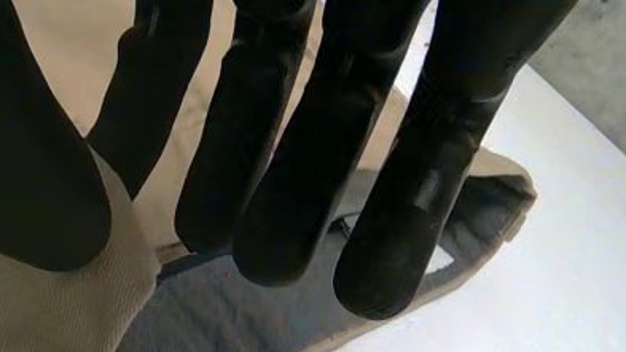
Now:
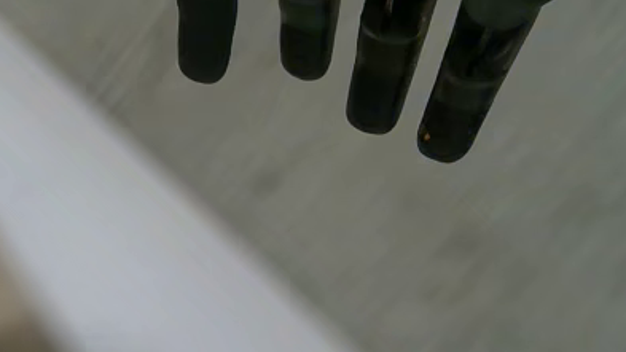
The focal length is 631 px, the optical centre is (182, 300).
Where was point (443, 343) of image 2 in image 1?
out of view
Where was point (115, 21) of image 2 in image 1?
out of view
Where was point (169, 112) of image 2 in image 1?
out of view
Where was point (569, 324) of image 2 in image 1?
out of view
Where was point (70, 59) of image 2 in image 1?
out of view
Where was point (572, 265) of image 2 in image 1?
out of view
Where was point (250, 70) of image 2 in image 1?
out of view
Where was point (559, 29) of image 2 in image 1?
out of view
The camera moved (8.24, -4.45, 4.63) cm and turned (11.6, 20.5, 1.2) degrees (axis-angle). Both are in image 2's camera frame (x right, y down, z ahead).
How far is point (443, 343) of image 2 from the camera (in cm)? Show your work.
Same point in image 1: out of view, so can't triangulate
Estimated depth ≈ 62.8 cm
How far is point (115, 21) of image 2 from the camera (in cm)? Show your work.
Same point in image 1: out of view, so can't triangulate
Estimated depth ≈ 66.4 cm
